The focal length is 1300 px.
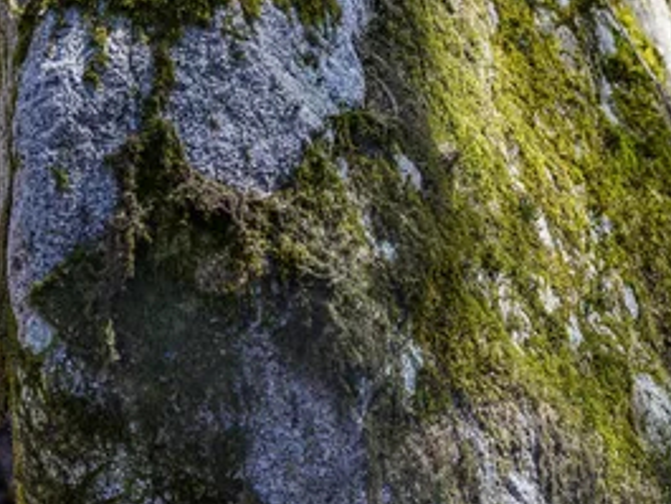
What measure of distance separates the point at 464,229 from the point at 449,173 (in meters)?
0.13

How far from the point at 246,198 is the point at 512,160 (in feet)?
2.47

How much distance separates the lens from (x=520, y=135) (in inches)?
122

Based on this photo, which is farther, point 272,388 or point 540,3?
point 540,3

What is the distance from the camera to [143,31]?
2618mm

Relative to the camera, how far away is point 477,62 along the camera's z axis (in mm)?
3097

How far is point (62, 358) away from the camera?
102 inches

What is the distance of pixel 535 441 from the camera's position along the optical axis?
2.86 metres

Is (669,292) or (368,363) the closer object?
(368,363)

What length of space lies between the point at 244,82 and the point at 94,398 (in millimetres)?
687

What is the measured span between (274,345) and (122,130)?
0.52 m

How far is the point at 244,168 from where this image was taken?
2.63 metres

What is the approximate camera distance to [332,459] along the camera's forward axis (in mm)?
2647

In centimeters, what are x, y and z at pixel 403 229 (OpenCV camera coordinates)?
(15, -5, 280)

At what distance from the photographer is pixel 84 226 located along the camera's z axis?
2574 mm

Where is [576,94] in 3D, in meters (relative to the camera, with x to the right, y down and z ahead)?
(0.62, -0.40, 3.27)

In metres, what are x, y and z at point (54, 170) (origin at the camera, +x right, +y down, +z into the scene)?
(-0.54, -0.16, 2.59)

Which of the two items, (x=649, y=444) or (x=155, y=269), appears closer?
(x=155, y=269)

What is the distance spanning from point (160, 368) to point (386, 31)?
3.09 ft

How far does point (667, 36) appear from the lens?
3.64 m

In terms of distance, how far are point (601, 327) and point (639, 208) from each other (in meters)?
0.38
